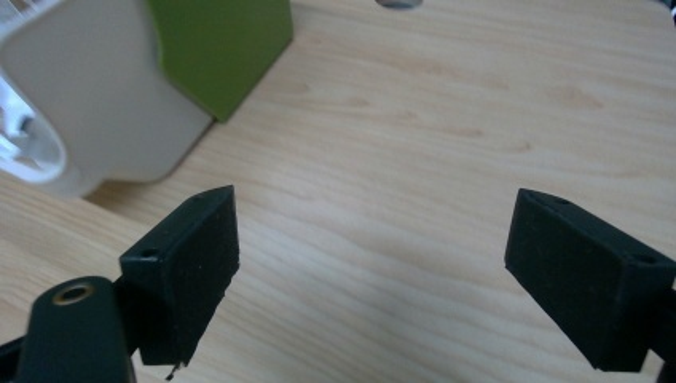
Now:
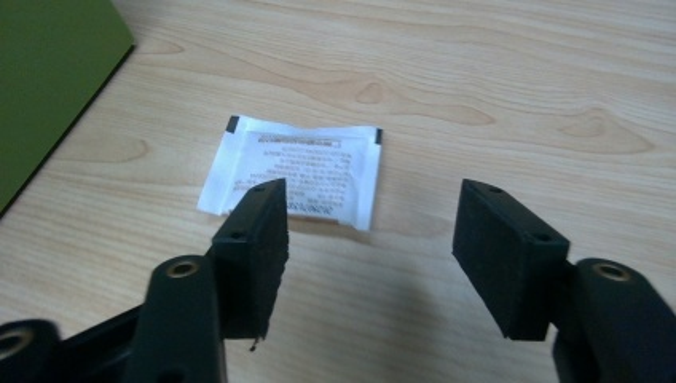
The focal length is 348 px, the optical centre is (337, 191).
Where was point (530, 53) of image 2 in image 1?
[534, 56]
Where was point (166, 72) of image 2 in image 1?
[312, 52]
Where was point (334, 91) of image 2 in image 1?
[413, 68]
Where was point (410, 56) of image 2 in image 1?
[459, 53]
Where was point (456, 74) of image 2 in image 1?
[488, 63]
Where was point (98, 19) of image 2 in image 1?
[283, 18]
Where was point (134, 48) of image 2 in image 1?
[291, 39]
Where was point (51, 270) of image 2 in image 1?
[264, 137]
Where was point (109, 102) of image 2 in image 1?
[280, 65]
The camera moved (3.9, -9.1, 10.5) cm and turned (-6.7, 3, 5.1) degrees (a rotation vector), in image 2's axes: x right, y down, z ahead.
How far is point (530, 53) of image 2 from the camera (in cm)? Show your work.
Same point in image 1: (534, 56)
Lens distortion: small
Corrected for the turn = (534, 56) rotated by (6.7, -3, -5.1) degrees = (506, -6)
Shift in y = -6 − 53 = -59 px
Pixels from centre = -6 − 191 = -197 px
Depth = (focal length × move down − pixels from centre × move ahead) ÷ shift = (348 × (-9.1) − (-197) × 10.5) ÷ (-59) = (-3166.8 − (-2068.5)) ÷ (-59) = -1098.3 ÷ (-59) = 18.6 cm
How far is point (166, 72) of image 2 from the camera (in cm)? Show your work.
Same point in image 1: (312, 52)
Lens distortion: small
Corrected for the turn = (312, 52) rotated by (6.7, -3, -5.1) degrees = (277, 5)
Shift in x = 277 − 166 = 111 px
Pixels from centre = 277 − 337 = -60 px
Depth = (focal length × move right − pixels from centre × move ahead) ÷ shift = (348 × 3.9 − (-60) × 10.5) ÷ 111 = (1357.2 − (-630)) ÷ 111 = 1987.2 ÷ 111 = 17.9 cm
